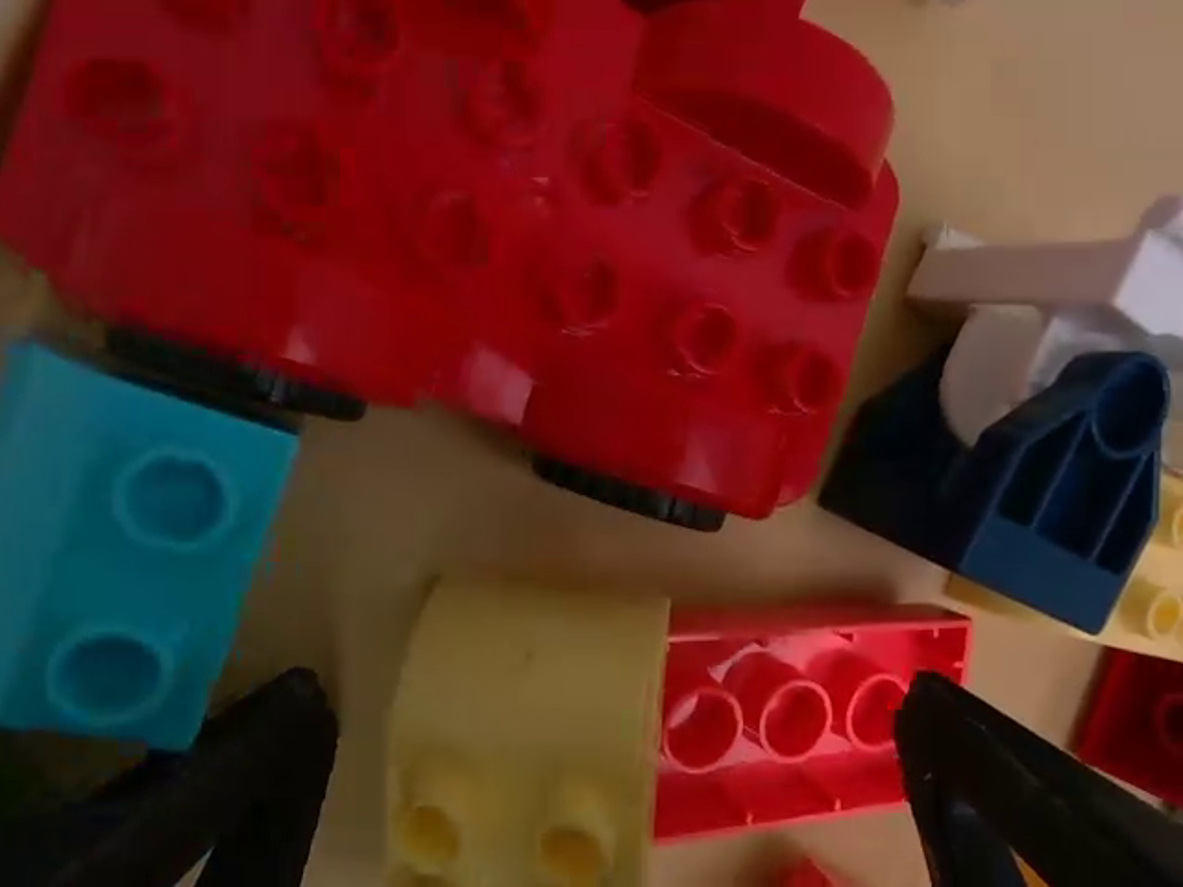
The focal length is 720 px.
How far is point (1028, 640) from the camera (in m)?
0.15
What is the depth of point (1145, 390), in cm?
10.1
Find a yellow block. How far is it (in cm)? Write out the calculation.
Location: (524, 716)
Edges: (388, 730), (655, 750)
Span in pixels = √((655 − 388)² + (750 − 730)²) = 268 px
Real span ≈ 3.3 cm
Depth = focal length × real span ÷ span in pixels = 720 × 3.3 ÷ 268 = 8.9 cm
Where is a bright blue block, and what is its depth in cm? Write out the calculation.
Location: (141, 494)
Edges: (41, 726), (155, 390)
Span in pixels = √((155 − 41)² + (726 − 390)²) = 355 px
Real span ≈ 3.2 cm
Depth = focal length × real span ÷ span in pixels = 720 × 3.2 ÷ 355 = 6.5 cm
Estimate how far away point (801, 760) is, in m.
0.12
